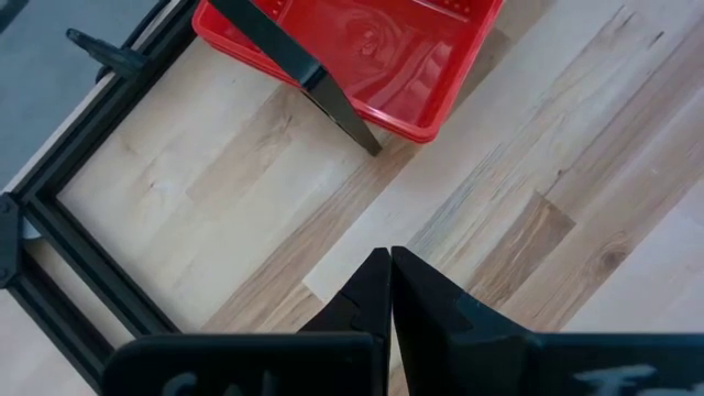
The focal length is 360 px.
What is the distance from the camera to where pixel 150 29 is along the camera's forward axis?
0.326m

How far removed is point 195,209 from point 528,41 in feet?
1.058

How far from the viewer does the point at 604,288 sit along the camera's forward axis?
0.900ft

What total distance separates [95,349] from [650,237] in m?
0.464

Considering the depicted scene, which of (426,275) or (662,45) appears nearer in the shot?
(426,275)

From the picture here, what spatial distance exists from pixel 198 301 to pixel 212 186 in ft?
0.335

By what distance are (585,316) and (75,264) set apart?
425mm

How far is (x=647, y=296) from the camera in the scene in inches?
10.64

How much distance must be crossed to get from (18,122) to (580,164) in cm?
182.4

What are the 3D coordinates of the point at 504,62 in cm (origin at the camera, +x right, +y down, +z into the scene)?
(12.5, -11.7, 29.8)

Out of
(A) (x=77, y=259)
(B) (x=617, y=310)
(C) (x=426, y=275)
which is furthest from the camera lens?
(A) (x=77, y=259)

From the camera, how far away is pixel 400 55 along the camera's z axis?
0.299 metres

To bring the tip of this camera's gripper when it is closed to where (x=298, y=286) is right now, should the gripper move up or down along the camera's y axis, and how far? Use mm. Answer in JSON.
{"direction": "down", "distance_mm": 53}

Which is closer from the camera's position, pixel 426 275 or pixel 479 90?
pixel 426 275

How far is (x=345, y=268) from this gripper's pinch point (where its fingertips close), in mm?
193

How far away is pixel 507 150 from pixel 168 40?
12.22 inches

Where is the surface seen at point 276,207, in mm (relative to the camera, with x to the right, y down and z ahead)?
(-68, 5, 310)

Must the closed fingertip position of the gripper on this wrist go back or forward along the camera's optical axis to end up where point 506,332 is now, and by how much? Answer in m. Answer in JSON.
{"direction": "back", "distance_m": 0.052}

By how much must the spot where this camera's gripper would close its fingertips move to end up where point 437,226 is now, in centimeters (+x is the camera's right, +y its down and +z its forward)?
(5.7, 0.1, 18.3)

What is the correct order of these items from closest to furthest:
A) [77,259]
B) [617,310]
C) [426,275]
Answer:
[426,275]
[617,310]
[77,259]

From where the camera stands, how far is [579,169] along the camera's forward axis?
0.284 metres

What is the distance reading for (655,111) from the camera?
281mm

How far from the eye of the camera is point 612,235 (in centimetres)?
27.7

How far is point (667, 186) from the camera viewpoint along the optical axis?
0.275 meters

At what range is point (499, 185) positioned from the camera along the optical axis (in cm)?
29.0

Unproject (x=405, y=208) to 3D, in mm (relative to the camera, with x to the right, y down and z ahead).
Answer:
(41, 6, 297)

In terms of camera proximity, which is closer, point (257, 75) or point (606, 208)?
point (606, 208)
